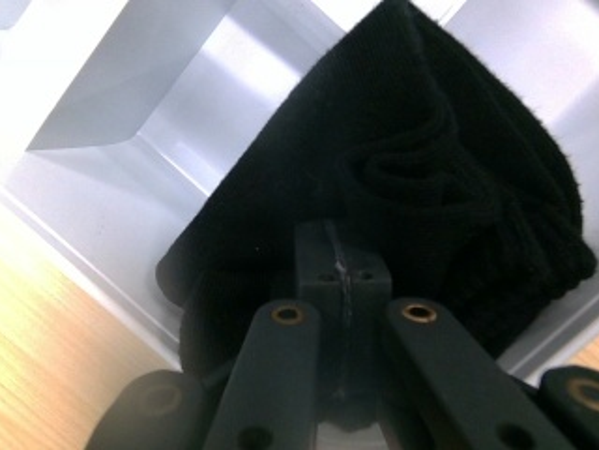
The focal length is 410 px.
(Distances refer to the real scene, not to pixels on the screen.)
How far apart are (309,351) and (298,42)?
0.119 meters

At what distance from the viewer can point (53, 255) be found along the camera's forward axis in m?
0.088

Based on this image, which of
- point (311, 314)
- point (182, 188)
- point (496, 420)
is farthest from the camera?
point (182, 188)

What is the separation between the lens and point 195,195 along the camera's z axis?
0.158m

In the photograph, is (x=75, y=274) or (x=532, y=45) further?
(x=532, y=45)

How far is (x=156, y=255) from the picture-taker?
9.2 centimetres

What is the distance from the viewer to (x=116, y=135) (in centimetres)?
14.3

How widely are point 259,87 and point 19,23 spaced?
0.095 m

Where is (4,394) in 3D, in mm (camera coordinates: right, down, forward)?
(-141, 81, 190)

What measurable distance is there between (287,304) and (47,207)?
0.065 metres

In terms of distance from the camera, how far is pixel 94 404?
0.187 m

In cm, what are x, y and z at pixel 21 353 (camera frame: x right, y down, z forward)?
(-12.9, 5.9, 18.4)

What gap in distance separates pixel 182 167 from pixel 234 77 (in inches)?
1.56

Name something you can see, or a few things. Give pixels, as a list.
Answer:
- black knitted cloth (418, 169)

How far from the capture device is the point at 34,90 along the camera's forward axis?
0.470 ft

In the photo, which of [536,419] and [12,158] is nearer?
[536,419]

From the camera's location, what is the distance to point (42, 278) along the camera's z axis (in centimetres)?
17.6

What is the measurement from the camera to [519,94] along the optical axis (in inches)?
5.71
